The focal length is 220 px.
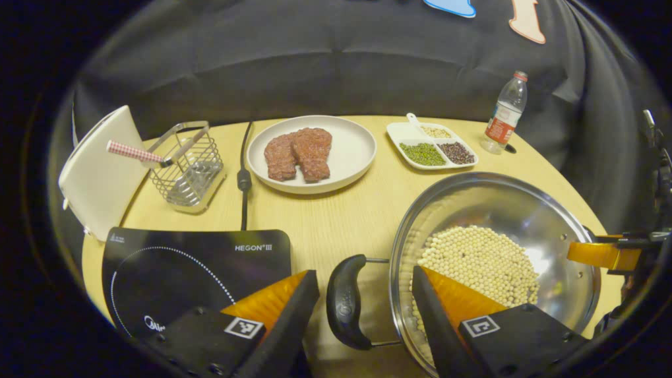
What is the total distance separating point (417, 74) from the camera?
0.396 m

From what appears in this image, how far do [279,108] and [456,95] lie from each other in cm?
45.6

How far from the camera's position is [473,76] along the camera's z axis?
0.382 meters

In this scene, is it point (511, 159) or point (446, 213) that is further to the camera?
point (511, 159)

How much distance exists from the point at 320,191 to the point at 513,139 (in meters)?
0.599

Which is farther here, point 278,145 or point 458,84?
point 458,84

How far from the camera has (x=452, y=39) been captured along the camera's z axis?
0.308 metres

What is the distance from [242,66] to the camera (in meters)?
0.343

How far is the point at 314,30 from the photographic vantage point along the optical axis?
0.305 meters

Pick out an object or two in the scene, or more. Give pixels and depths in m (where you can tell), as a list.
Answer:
- white toaster (94,179)
- steel pot (506,199): 0.197 m
- black induction cooktop (190,265)
- wire basket (190,156)
- water bottle (506,113)
- black cable (244,173)

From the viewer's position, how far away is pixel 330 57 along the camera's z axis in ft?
1.185

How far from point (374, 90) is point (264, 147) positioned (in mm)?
289

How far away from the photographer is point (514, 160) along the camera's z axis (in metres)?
0.366

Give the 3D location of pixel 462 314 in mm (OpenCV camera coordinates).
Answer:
(61, 74, 74)

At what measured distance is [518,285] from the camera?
14.8 centimetres

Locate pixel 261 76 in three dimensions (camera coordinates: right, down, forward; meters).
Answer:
(-0.169, -0.270, 0.372)

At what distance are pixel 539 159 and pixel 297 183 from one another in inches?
25.29

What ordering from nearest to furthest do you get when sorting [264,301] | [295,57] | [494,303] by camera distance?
[494,303], [264,301], [295,57]
